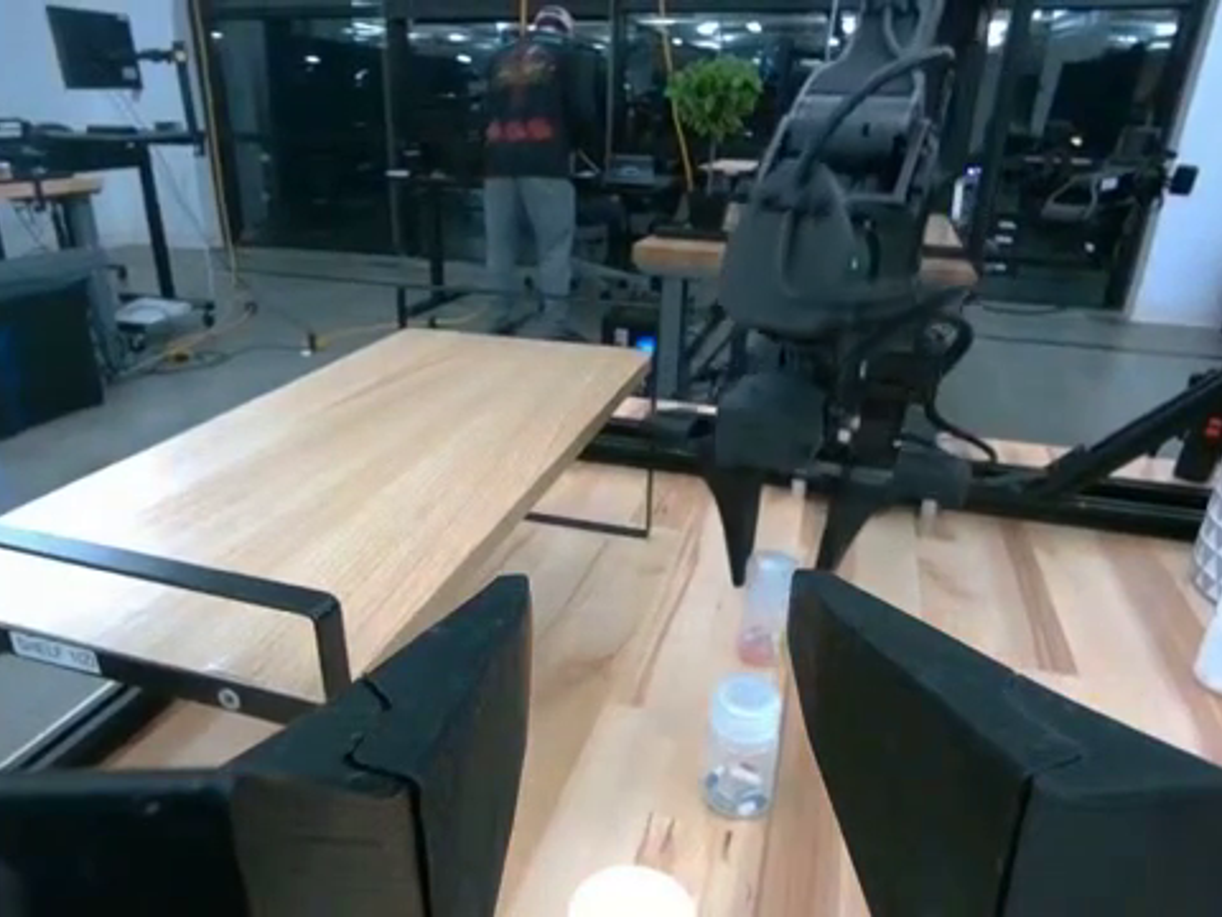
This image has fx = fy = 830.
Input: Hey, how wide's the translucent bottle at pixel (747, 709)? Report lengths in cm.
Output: 3.2 cm
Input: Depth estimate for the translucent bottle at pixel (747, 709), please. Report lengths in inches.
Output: 14.4 in
